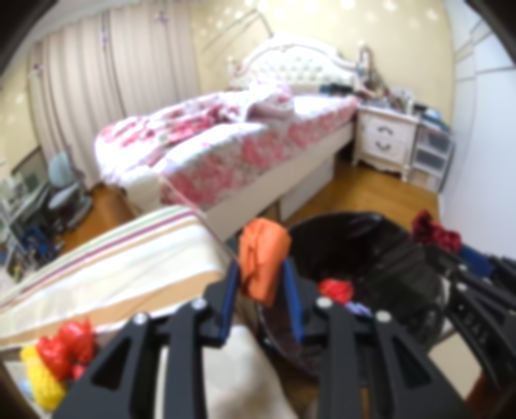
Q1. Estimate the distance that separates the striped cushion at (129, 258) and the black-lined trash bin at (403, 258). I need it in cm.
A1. 39.6 centimetres

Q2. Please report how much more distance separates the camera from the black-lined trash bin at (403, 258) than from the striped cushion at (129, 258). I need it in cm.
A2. 6.1 centimetres

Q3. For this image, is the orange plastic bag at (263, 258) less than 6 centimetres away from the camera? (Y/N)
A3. N

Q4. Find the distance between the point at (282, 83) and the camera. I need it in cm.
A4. 117.8 centimetres

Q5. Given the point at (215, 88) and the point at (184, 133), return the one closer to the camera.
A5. the point at (184, 133)

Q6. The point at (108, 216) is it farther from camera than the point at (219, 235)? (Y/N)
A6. Y

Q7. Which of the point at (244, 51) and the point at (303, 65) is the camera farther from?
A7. the point at (244, 51)

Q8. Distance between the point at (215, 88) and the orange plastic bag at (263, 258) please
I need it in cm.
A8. 339.5 centimetres

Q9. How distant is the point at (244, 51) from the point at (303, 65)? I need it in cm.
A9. 99.0 centimetres

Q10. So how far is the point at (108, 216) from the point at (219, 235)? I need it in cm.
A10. 150.6 centimetres

